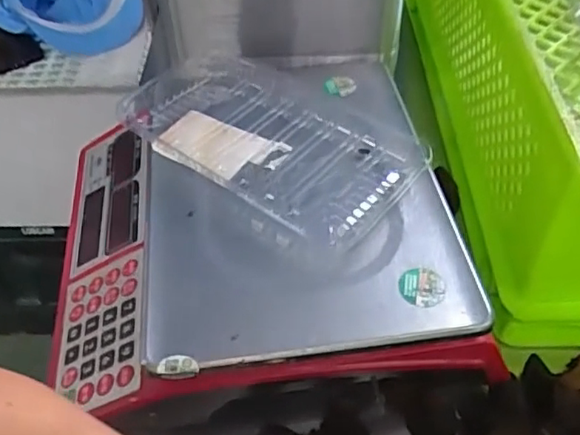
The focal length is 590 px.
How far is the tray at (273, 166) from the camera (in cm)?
48.2
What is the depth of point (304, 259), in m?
0.426
